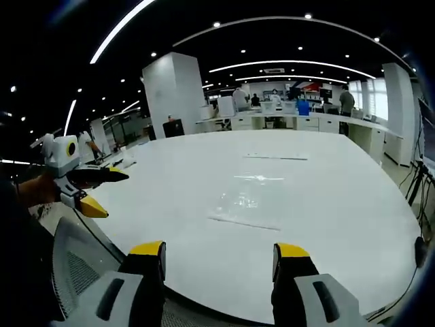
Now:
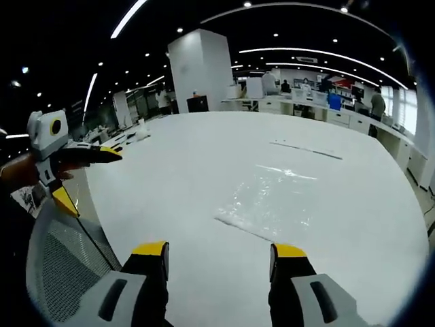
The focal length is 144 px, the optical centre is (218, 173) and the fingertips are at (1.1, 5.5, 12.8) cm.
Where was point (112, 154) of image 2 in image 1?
[120, 174]
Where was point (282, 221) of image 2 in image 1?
[265, 214]
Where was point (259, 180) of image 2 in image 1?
[240, 186]
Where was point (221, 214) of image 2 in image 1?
[213, 214]
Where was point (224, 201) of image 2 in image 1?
[214, 205]
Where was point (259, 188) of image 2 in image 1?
[241, 192]
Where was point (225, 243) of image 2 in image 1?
[222, 234]
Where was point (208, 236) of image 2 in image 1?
[207, 231]
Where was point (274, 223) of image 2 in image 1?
[257, 214]
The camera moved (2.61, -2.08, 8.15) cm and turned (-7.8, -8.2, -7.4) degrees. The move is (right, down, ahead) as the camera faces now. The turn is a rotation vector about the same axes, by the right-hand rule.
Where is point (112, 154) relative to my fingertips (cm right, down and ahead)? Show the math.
Match in image 1: (120, 174)
Lens distortion: too large to triangulate
Depth ≈ 21.0 cm
Right of the camera ≈ -19.3 cm
Down from the camera ≈ -3.4 cm
From the fingertips = (right, down, depth) - fingertips = (-19.3, -3.4, 21.0) - (1.1, 5.5, 12.8) = (-20.4, -8.9, 8.2) cm
Is that point where the fingertips would close? no
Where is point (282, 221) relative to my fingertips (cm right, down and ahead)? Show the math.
Match in image 1: (265, 214)
Lens distortion: too large to triangulate
Depth ≈ 22.7 cm
Right of the camera ≈ 11.4 cm
Down from the camera ≈ 8.4 cm
From the fingertips = (right, down, depth) - fingertips = (11.4, 8.4, 22.7) - (1.1, 5.5, 12.8) = (10.3, 2.9, 9.9) cm
Is that point where the fingertips would close? no
